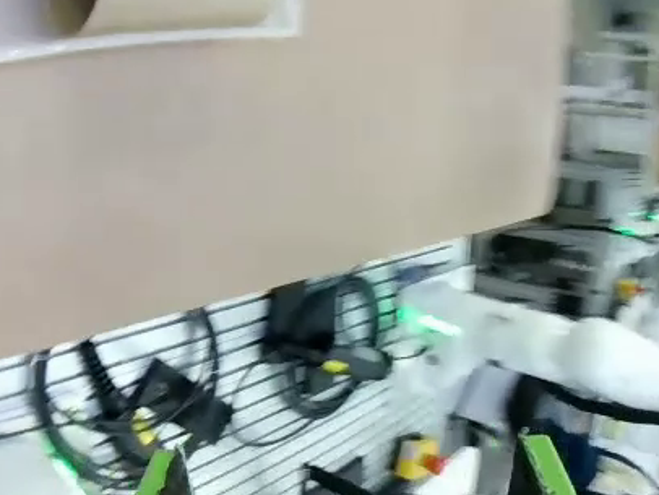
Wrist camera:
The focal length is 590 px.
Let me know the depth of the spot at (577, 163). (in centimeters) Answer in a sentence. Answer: Measured from the camera, the spot at (577, 163) is 308.0 cm away.
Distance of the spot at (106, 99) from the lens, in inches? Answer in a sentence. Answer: Seen from the camera, the spot at (106, 99) lies at a depth of 15.8 in.
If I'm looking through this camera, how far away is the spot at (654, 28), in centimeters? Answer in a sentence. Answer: Along the camera's viewing axis, the spot at (654, 28) is 325.0 cm out.
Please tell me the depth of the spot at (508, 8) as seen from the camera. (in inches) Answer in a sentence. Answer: The spot at (508, 8) sits 31.7 in from the camera.
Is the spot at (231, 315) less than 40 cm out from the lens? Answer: No
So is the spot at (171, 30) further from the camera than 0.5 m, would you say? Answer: No
